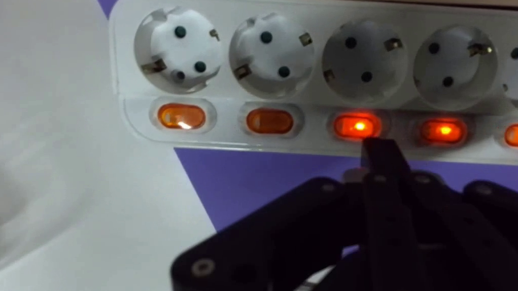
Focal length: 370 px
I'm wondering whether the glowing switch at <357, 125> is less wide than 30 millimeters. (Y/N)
Y

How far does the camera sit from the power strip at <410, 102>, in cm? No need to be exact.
18 centimeters

